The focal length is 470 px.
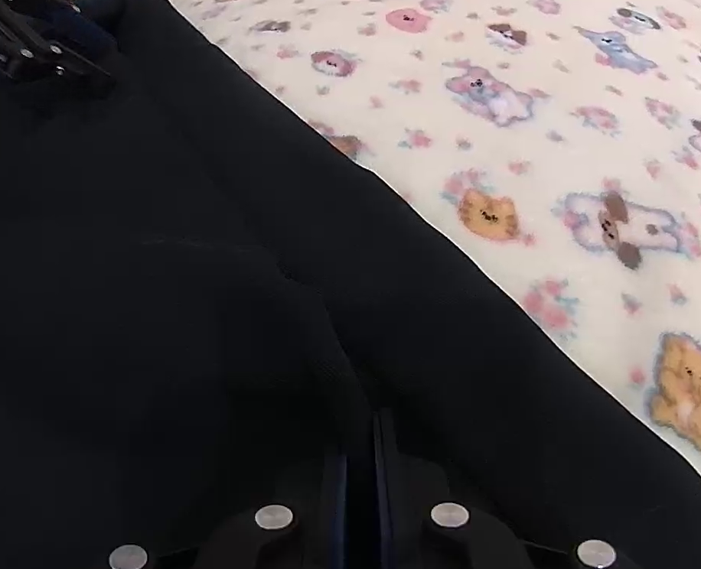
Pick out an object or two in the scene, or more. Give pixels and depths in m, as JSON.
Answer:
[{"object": "pants", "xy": [116, 266], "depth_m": 0.156}, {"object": "cream blanket", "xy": [628, 113], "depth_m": 0.172}]

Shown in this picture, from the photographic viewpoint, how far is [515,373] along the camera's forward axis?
0.12m

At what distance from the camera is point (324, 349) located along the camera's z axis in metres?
0.13

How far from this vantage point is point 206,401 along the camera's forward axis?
0.436ft

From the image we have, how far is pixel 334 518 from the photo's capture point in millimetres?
77

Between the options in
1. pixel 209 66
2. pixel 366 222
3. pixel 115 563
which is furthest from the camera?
pixel 209 66

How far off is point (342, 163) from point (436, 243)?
0.05 meters

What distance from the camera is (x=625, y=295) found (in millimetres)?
132

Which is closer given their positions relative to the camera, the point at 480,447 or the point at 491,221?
the point at 480,447

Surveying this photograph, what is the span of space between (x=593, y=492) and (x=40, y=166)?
0.27 metres

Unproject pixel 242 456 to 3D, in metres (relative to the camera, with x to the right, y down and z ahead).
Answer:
(-0.031, 0.049, 0.127)

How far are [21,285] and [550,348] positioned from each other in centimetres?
19.5

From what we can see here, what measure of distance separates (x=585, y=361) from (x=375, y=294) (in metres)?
0.07

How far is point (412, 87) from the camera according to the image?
20.1cm

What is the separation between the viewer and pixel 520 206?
0.520ft

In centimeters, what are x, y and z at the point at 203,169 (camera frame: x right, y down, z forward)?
(-6.2, -4.9, 19.0)

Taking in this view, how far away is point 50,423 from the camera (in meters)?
0.14

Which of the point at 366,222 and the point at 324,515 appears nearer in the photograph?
the point at 324,515
